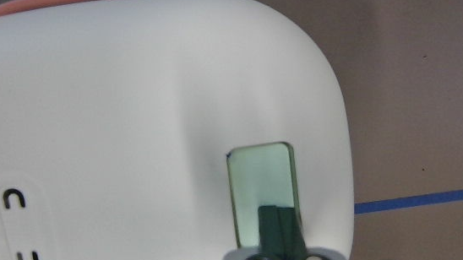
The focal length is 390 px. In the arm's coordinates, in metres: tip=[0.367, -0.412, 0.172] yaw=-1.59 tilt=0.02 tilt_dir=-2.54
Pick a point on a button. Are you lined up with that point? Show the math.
Button: at (261, 178)
Where the gripper would land: (259, 134)
Gap right in the picture ≈ -0.007 m
Gap up in the picture ≈ 0.027 m (measured in the arm's xy plane; from this camera angle, the point appears below the landing spot)
Picture right, in the arm's axes = (cos(yaw), sin(yaw)) = (cos(-1.59), sin(-1.59)) = (-0.019, -1.000)
Picture up, in the arm's axes = (-sin(yaw), cos(yaw)) = (1.000, -0.019)
Move = gap right × picture right + gap up × picture up = -0.007 × (-0.019, -1.000) + 0.027 × (1.000, -0.019) = (0.027, 0.006) m
Target = tip + move = (0.367, -0.412) + (0.027, 0.006) = (0.394, -0.406) m
Length of the move = √(0.027² + 0.006²) = 0.028 m
Lined up (within 0.02 m)? 0.028 ≥ 0.02, so no
